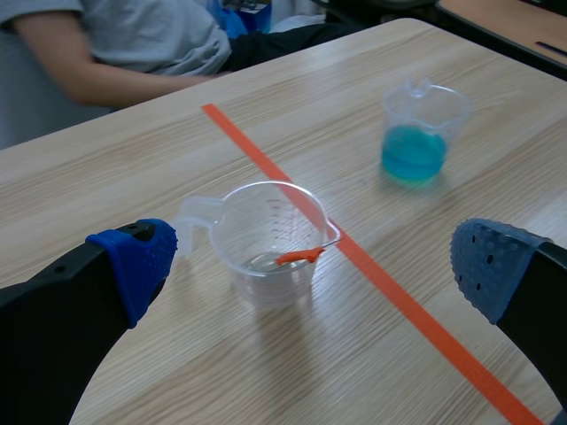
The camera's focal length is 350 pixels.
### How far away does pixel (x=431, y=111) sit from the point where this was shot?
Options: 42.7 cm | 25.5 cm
42.7 cm

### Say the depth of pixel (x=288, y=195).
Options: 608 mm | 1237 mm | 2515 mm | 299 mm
299 mm

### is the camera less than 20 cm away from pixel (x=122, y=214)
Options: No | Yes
No

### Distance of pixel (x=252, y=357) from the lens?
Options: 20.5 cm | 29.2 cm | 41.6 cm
29.2 cm

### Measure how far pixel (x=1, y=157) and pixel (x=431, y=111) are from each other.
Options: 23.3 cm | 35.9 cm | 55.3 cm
55.3 cm

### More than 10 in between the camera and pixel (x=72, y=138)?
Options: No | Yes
Yes

